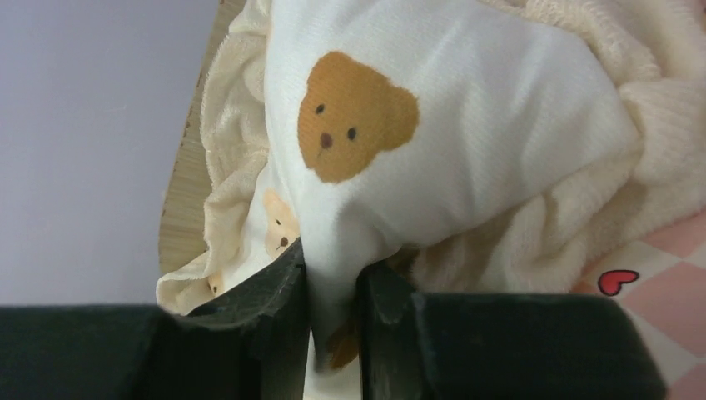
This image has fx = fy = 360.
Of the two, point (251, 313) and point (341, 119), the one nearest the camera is point (251, 313).
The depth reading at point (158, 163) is 54 cm.
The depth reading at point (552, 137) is 10 cm.
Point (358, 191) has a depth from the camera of 10 cm.
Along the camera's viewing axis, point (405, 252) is 11 cm out.
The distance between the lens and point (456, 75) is 9 cm.
